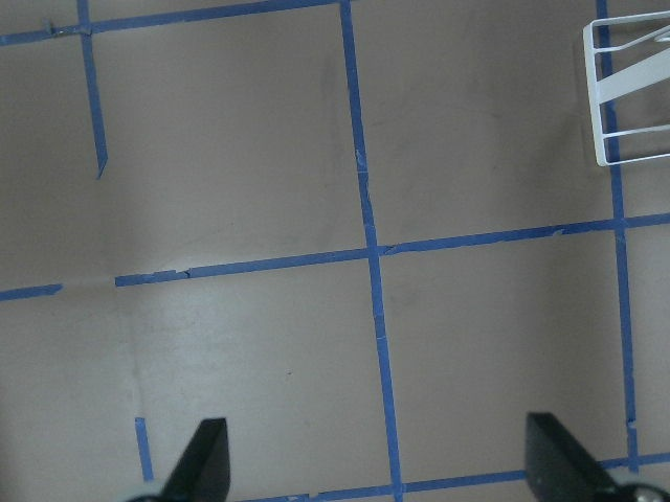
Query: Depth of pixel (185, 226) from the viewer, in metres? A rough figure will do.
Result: Depth: 0.47 m.
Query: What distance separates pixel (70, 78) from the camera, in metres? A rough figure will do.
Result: Looks like 0.45 m.
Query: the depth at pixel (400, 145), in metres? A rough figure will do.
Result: About 0.46 m from the camera.
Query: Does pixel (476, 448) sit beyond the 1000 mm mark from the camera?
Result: Nope.
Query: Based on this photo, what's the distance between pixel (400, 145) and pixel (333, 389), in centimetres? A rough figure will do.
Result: Roughly 25 cm.
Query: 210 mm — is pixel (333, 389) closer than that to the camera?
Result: Nope.
